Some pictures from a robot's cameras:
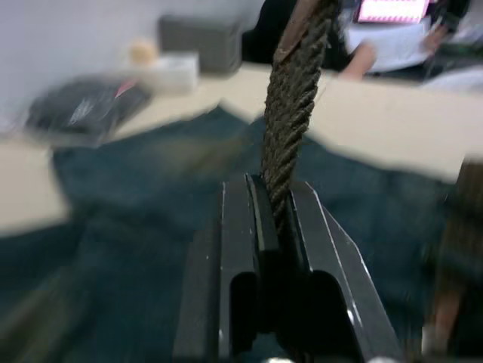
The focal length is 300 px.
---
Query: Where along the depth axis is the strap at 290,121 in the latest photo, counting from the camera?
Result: 3 inches
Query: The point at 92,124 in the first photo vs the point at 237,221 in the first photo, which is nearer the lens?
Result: the point at 237,221 in the first photo
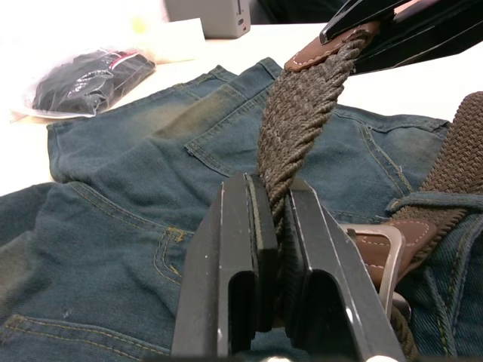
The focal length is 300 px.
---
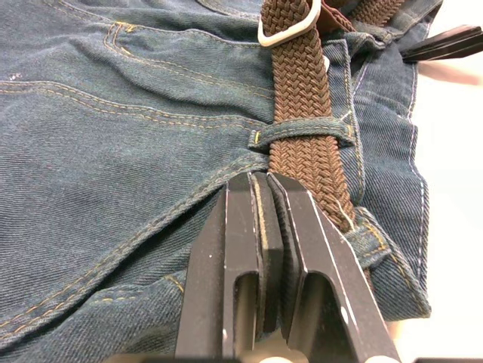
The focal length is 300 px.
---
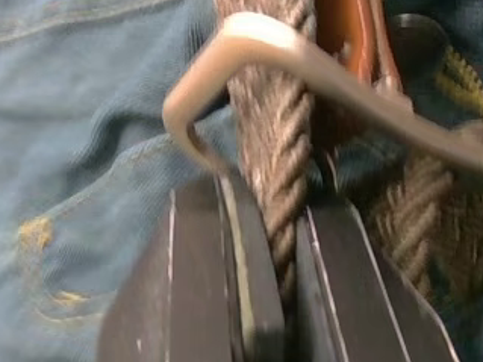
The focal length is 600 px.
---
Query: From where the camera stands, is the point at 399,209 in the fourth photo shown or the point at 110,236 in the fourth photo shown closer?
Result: the point at 399,209 in the fourth photo shown
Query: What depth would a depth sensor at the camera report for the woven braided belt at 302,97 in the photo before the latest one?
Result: 6 inches
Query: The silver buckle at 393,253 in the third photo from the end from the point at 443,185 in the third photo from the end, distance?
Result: 4 inches
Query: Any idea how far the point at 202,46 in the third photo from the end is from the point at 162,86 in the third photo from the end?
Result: 6 inches
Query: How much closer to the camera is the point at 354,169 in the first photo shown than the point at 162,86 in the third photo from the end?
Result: 6 inches
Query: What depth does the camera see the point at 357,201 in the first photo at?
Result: 12 inches
